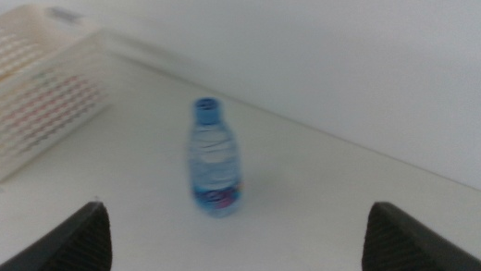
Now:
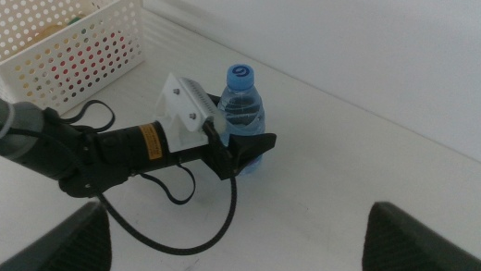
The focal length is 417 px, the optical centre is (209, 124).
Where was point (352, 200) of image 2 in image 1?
[341, 233]
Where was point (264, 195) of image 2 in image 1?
[247, 236]
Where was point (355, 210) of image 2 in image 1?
[345, 244]
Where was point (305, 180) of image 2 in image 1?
[289, 216]
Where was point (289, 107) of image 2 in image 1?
[266, 140]
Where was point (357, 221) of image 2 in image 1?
[349, 256]
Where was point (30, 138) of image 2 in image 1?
moved
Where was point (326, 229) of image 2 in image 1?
[318, 268]
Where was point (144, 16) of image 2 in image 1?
[109, 59]
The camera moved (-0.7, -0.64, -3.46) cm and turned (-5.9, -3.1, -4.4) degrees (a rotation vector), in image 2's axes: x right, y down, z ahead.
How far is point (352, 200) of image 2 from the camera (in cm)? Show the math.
Same point in image 1: (341, 233)
Lens distortion: small
Without the rotation = (341, 233) rotated by (5.9, 3.1, 4.4) degrees = (356, 200)
Shift in x = 356 - 352 = 4 px, too small to triangulate
Estimated depth ≈ 55.0 cm
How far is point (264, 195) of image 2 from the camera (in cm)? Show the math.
Same point in image 1: (247, 236)
Lens distortion: small
Without the rotation = (247, 236) rotated by (5.9, 3.1, 4.4) degrees = (262, 195)
Shift in x = 262 - 264 = -2 px, too small to triangulate
Estimated depth ≈ 55.6 cm
